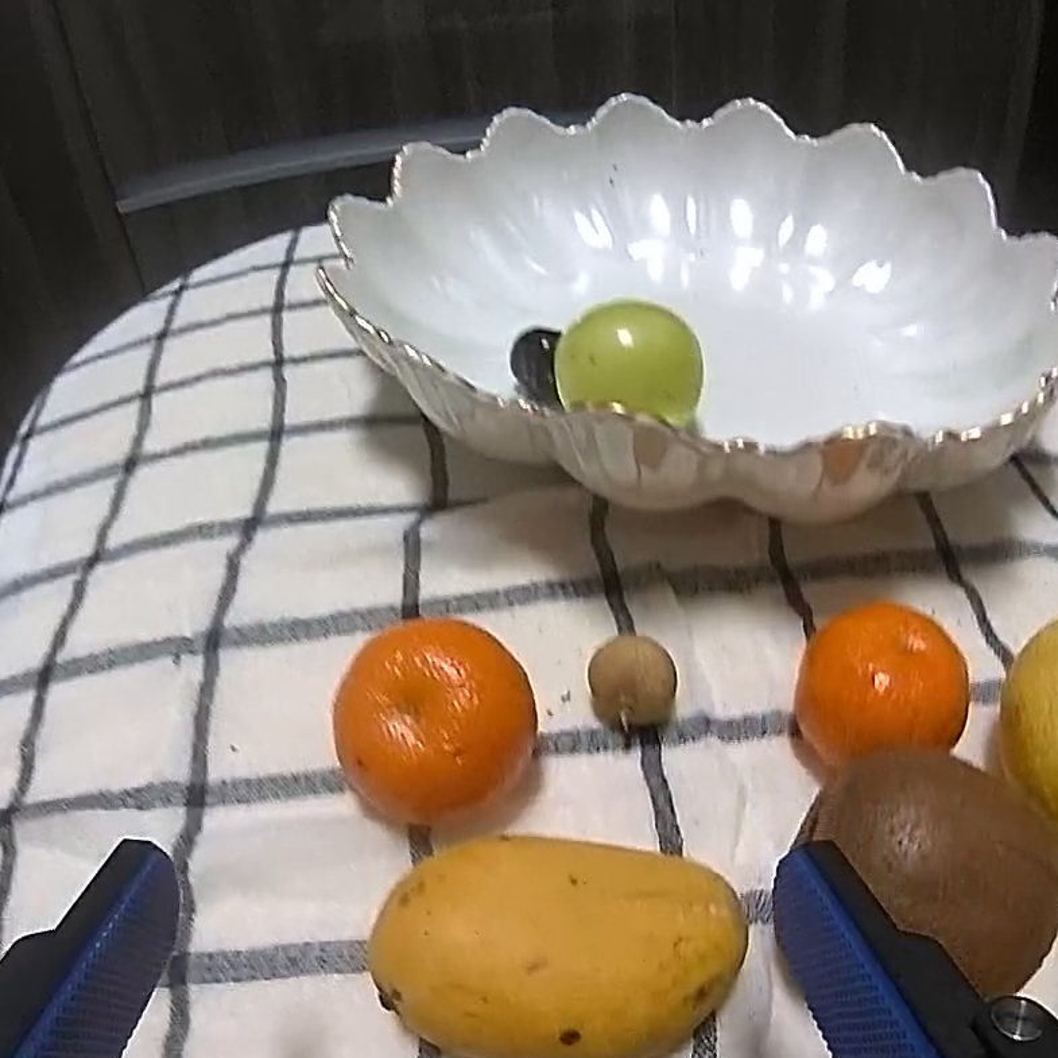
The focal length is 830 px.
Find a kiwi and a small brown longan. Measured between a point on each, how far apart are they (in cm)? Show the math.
Kiwi: pixel (942, 860), depth ≈ 13.1 cm
Small brown longan: pixel (631, 679), depth ≈ 20.2 cm
Difference in the image plane ≈ 5.6 cm
Depth difference = 20.2 − 13.1 = 7.1 cm
Distance = √(difference in the image plane² + depth difference²) = √(5.6² + 7.1²) = 9.0 cm
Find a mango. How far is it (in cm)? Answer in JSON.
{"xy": [557, 953], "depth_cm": 14.2}
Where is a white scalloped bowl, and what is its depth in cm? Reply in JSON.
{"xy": [892, 475], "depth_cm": 19.8}
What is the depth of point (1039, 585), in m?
0.228
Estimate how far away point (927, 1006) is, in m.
0.072
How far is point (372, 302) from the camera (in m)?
0.277
